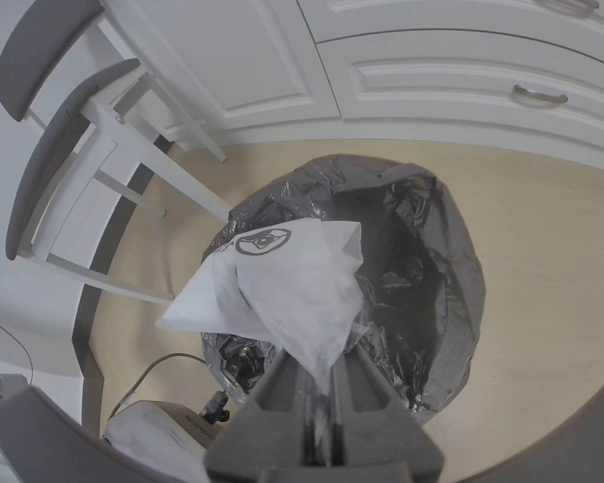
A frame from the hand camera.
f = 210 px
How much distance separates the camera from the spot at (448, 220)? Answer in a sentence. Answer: The spot at (448, 220) sits 11.9cm from the camera.
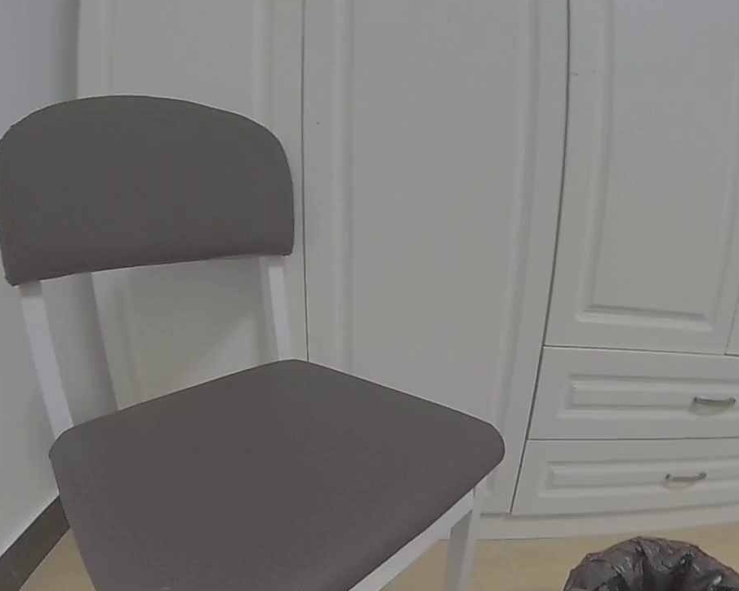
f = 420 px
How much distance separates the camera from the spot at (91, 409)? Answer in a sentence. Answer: The spot at (91, 409) sits 84.6cm from the camera.
